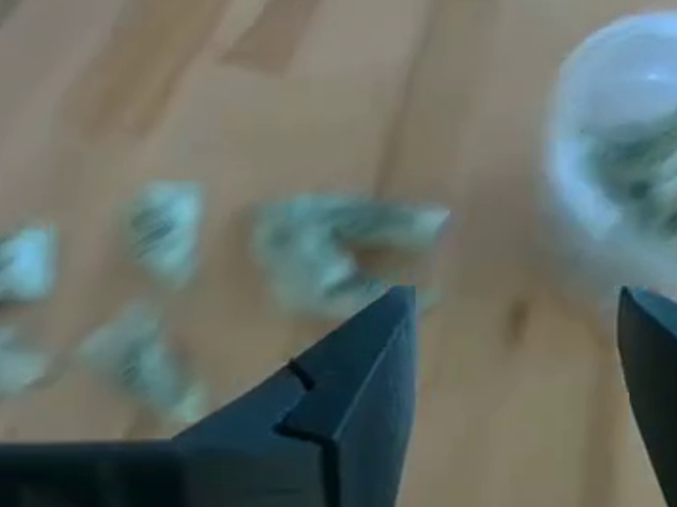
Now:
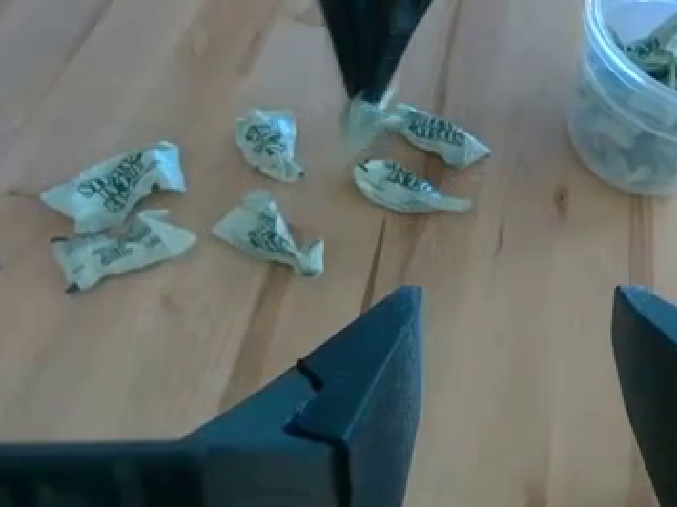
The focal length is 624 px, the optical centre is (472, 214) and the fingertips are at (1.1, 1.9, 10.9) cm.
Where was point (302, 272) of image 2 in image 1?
[175, 418]
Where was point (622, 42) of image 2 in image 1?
[602, 144]
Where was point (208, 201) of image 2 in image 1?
[70, 316]
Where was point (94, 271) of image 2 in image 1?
out of view
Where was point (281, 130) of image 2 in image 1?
[176, 217]
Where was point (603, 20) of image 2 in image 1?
[579, 116]
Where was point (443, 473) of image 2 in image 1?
out of view
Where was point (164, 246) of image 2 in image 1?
[4, 378]
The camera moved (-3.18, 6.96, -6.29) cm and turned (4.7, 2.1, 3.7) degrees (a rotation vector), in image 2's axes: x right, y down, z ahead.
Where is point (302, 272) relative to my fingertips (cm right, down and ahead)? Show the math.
Same point in image 1: (175, 418)
Lens distortion: small
Corrected for the turn = (175, 418) rotated by (-4.7, -2.1, -3.7) degrees = (152, 502)
Disparity in y = 502 - 272 = 230 px
Pixels from centre = 502 - 214 = 288 px
Depth = (focal length · move down - pixels from centre · move ahead) / disparity = (624 · 6.96 - 288 · (-6.29)) / 230 = (4343.04 - (-1811.52)) / 230 = 6154.56 / 230 = 26.8 cm
Right of the camera = (x - centre x) · depth / focal length = (302 - 472) · 26.8 / 624 = -7.3 cm
Down from the camera = (y - centre y) · depth / focal length = (272 - 214) · 26.8 / 624 = 2.5 cm
From the fingertips = (right, down, depth) - fingertips = (-7.3, 2.5, 26.8) - (1.1, 1.9, 10.9) = (-8.4, 0.6, 15.9) cm
Between the fingers? no
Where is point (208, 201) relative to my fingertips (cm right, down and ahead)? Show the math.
Same point in image 1: (70, 316)
Lens distortion: small
Corrected for the turn = (70, 316) rotated by (-4.7, -2.1, -3.7) degrees = (38, 400)
Disparity in y = 400 - 201 = 199 px
Pixels from centre = 400 - 214 = 186 px
Depth = (focal length · move down - pixels from centre · move ahead) / disparity = (624 · 6.96 - 186 · (-6.29)) / 199 = (4343.04 - (-1169.94)) / 199 = 5512.98 / 199 = 27.7 cm
Right of the camera = (x - centre x) · depth / focal length = (208 - 472) · 27.7 / 624 = -11.7 cm
Down from the camera = (y - centre y) · depth / focal length = (201 - 214) · 27.7 / 624 = -0.6 cm
From the fingertips = (right, down, depth) - fingertips = (-11.7, -0.6, 27.7) - (1.1, 1.9, 10.9) = (-12.8, -2.5, 16.8) cm
Between the fingers? no
